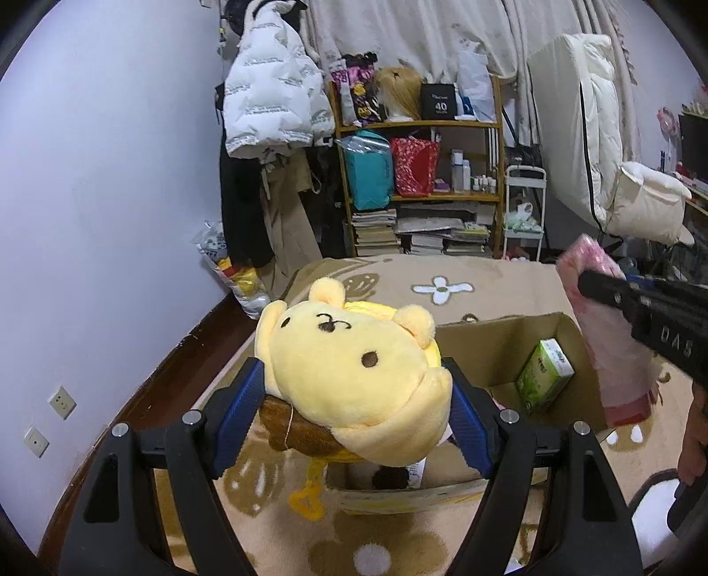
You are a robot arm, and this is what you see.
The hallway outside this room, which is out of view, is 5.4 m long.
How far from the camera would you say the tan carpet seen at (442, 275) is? 20.8 inches.
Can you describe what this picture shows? Black and blue gripper fingers hold a yellow plush with a bear-like face near an open box on a patterned tan floor covering, with a wooden shelf and hanging clothes in the background.
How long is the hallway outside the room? The hallway is 5.4 m long.
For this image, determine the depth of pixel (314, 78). 31.3 inches.
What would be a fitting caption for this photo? A gripper holds a yellow plush toy by an open box in a cluttered room.
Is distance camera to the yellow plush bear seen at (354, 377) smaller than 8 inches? Yes.
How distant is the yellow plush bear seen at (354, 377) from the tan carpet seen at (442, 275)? 18.7 inches.
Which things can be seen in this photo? Plush toy, gripper, open box, green carton, shelf, bags, white puffer jacket, wall outlets
